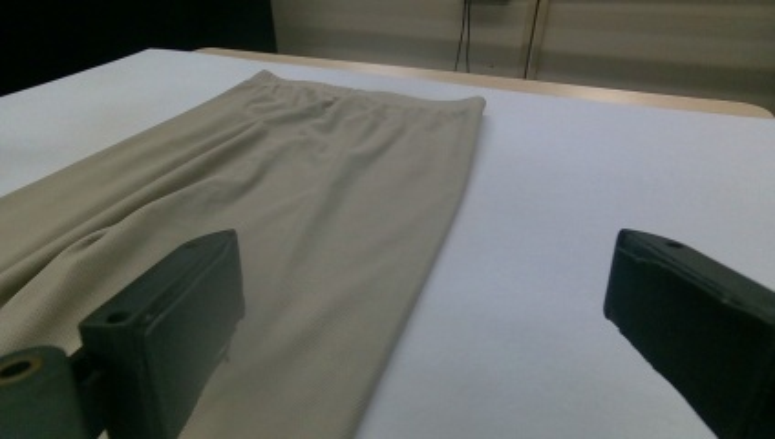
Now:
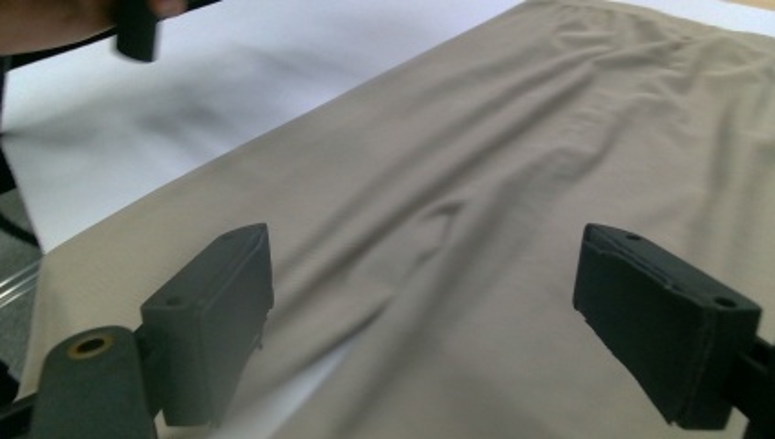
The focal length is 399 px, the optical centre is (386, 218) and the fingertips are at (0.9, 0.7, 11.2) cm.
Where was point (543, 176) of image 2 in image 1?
[194, 202]
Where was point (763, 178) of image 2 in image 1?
[352, 175]
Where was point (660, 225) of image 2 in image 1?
[280, 218]
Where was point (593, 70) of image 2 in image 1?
[263, 126]
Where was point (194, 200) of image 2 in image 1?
out of view
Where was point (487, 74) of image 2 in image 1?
[184, 141]
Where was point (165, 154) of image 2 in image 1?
out of view
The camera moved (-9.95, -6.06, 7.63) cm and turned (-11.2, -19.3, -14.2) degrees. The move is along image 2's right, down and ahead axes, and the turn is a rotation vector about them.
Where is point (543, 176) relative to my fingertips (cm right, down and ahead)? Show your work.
Same point in image 1: (194, 202)
Lens distortion: small
Without the rotation = (194, 202) rotated by (11.2, 19.3, 14.2) degrees = (355, 99)
Parallax in x = 355 − 543 = -188 px
Pixels from centre = 355 − 386 = -31 px
Depth = (focal length × move right − pixels from centre × move ahead) / parallax = (399 × (-9.95) − (-31) × 7.63) / (-188) = (-3970.05 − (-236.53)) / (-188) = -3733.52 / (-188) = 19.9 cm
Right of the camera = (x − centre x) × depth / focal length = (543 − 386) × 19.9 / 399 = 7.8 cm
Down from the camera = (y − centre y) × depth / focal length = (176 − 218) × 19.9 / 399 = -2.1 cm
Offset = (right, down, depth) − fingertips = (7.8, -2.1, 19.9) − (0.9, 0.7, 11.2) = (6.9, -2.8, 8.7) cm
Between the fingers? no
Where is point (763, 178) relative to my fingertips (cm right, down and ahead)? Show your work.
Same point in image 1: (352, 175)
Lens distortion: small
Without the rotation = (352, 175) rotated by (11.2, 19.3, 14.2) degrees = (512, 100)
Parallax in x = 512 − 763 = -251 px
Pixels from centre = 512 − 386 = 126 px
Depth = (focal length × move right − pixels from centre × move ahead) / parallax = (399 × (-9.95) − 126 × 7.63) / (-251) = (-3970.05 − 961.38) / (-251) = -4931.43 / (-251) = 19.6 cm
Right of the camera ≈ 18.7 cm
Down from the camera ≈ -2.0 cm
Offset = (right, down, depth) − fingertips = (18.7, -2.0, 19.6) − (0.9, 0.7, 11.2) = (17.8, -2.7, 8.4) cm
Between the fingers? no
